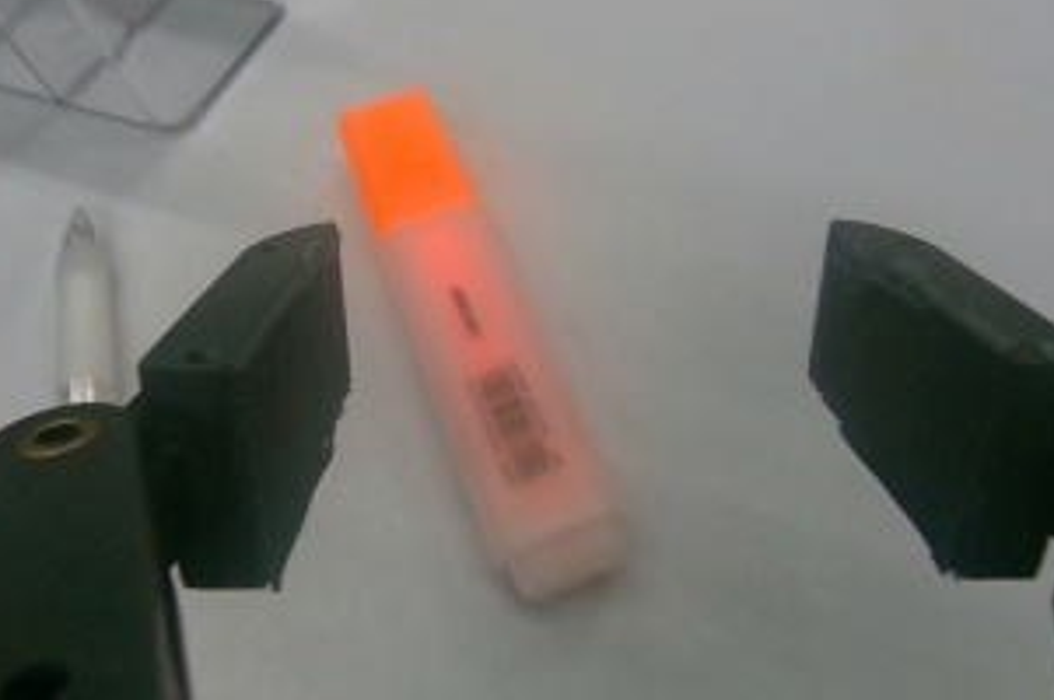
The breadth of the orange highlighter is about 0.9 inches.
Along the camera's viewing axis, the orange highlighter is 5.4 inches out.
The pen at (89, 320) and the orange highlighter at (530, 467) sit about 4.4 inches from each other.
